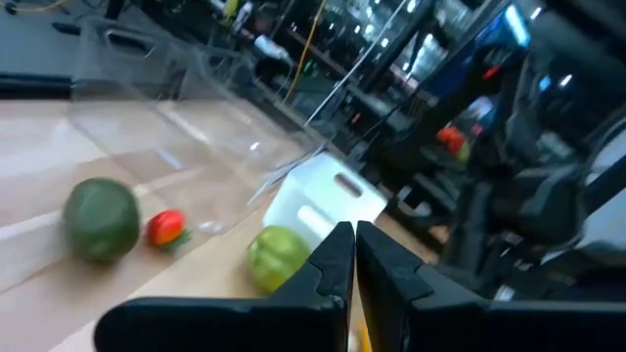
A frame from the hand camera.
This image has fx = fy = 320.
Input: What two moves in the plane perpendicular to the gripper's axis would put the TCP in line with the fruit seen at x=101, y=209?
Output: Left: 16.7 centimeters / down: 4.3 centimeters.
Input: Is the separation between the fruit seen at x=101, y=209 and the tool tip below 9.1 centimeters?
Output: Nope.
